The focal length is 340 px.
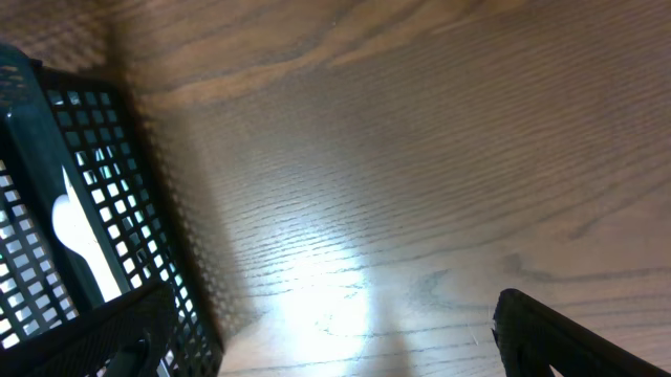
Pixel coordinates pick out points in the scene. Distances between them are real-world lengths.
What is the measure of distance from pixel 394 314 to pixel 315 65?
0.709ft

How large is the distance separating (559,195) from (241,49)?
0.861 feet

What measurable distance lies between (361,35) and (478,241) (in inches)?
7.19

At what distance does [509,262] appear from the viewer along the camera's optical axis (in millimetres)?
275

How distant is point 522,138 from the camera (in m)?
0.250

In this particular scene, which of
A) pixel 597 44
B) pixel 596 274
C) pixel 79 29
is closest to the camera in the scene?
pixel 597 44

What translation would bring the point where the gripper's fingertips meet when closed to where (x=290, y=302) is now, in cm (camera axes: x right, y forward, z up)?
(-3.6, 20.4, -6.7)

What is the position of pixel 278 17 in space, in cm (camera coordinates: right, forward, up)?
(-3.8, 23.9, 12.0)

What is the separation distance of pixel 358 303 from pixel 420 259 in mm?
67

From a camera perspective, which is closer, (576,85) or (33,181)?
(576,85)

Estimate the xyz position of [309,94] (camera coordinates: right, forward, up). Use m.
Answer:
(-0.017, 0.252, 0.068)

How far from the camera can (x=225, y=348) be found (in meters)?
0.317

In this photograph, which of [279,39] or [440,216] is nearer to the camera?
[279,39]

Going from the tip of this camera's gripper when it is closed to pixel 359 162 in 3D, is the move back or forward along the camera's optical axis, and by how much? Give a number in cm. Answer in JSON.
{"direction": "forward", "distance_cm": 16.8}

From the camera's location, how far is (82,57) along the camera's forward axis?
0.839 ft

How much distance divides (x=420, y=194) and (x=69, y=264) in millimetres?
305

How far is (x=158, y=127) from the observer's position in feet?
0.872

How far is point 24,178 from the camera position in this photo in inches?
10.70

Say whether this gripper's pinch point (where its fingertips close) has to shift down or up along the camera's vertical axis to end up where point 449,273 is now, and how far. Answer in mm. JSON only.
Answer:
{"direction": "down", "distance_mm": 37}

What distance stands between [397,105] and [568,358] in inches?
8.10

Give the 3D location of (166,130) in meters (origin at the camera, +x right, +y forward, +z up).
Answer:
(-0.131, 0.266, 0.044)

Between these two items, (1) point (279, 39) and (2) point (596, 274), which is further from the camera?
(2) point (596, 274)

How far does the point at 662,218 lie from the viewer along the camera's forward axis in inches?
10.14

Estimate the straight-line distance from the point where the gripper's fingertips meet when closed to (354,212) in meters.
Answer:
0.180

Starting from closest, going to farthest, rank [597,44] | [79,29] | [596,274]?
[597,44]
[79,29]
[596,274]

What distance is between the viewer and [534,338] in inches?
3.03

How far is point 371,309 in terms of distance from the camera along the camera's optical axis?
0.296 m
